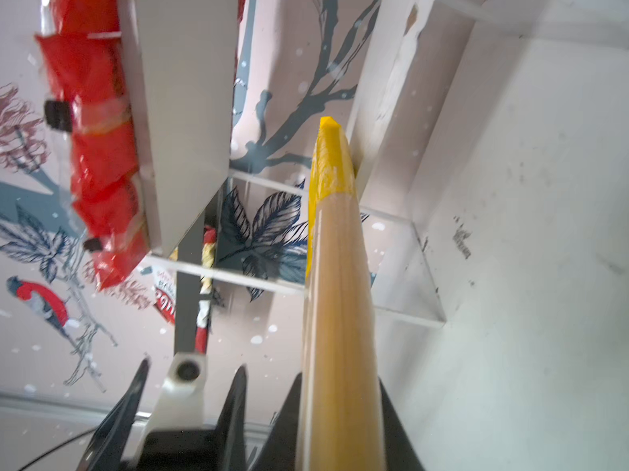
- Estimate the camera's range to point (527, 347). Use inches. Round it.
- The camera is 8 inches from point (527, 347).
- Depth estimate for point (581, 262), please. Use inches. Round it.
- It's roughly 7 inches from the lens.
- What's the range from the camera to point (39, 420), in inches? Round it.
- Roughly 33 inches.
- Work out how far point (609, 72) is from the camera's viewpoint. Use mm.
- Maybe 182 millimeters.
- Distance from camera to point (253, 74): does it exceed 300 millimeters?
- yes
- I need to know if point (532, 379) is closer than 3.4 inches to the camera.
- no
